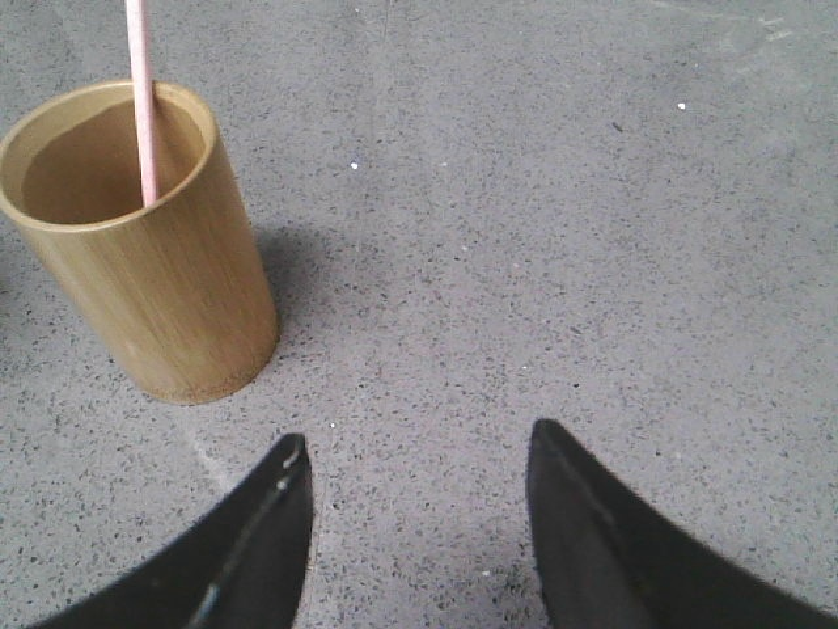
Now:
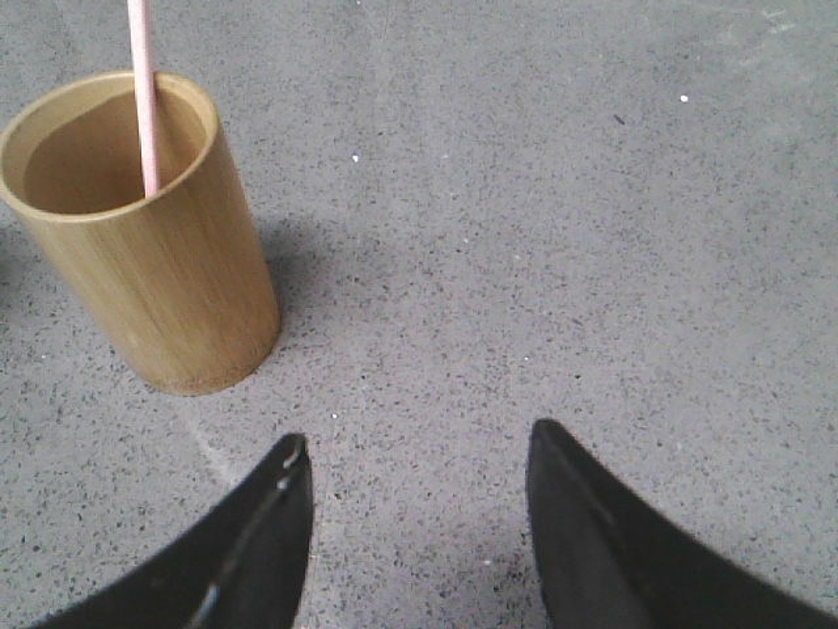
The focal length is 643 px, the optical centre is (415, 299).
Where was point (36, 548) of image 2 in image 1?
[33, 559]
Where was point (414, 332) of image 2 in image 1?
[412, 340]
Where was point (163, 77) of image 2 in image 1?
[161, 87]
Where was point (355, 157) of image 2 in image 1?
[354, 165]
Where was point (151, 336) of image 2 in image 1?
[149, 345]
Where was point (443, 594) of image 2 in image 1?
[441, 605]
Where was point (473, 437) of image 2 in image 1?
[471, 446]
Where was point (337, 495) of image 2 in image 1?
[335, 506]
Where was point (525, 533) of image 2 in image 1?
[524, 544]
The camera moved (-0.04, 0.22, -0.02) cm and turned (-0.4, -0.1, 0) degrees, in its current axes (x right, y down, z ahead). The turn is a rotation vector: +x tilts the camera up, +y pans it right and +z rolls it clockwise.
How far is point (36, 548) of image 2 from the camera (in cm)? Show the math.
Match in image 1: (33, 559)
Lens distortion: small
Without the rotation = (33, 559) rotated by (0.4, 0.1, 0) degrees = (36, 554)
Disparity in y = 554 - 548 = 6 px, too small to triangulate
Depth by eye ≈ 27.7 cm
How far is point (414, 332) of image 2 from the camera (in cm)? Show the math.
Match in image 1: (412, 340)
Lens distortion: small
Without the rotation = (412, 340) rotated by (0.4, 0.1, 0) degrees = (413, 335)
Disparity in y = 335 - 332 = 3 px, too small to triangulate
Depth by eye ≈ 34.1 cm
